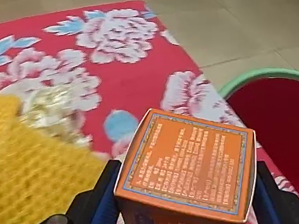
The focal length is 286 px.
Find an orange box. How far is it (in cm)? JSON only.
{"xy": [187, 167], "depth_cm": 10.1}
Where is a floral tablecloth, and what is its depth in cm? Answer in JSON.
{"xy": [101, 66], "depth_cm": 31.5}
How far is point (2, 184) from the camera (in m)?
0.14
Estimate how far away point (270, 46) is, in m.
1.50
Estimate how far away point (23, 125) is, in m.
0.16
